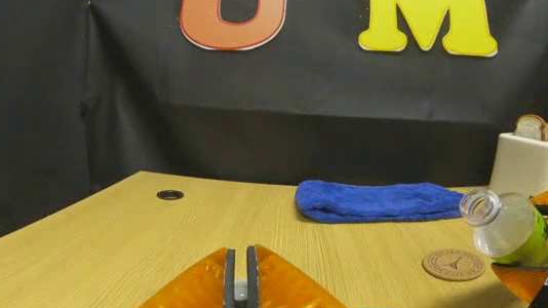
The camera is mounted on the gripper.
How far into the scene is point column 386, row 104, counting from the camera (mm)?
675 mm
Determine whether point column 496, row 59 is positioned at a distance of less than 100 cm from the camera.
yes
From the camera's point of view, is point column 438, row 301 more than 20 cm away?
yes
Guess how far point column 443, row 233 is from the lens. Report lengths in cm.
47.7 cm
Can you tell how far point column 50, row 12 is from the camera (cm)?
62.7 cm
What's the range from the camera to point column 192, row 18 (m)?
0.730 m
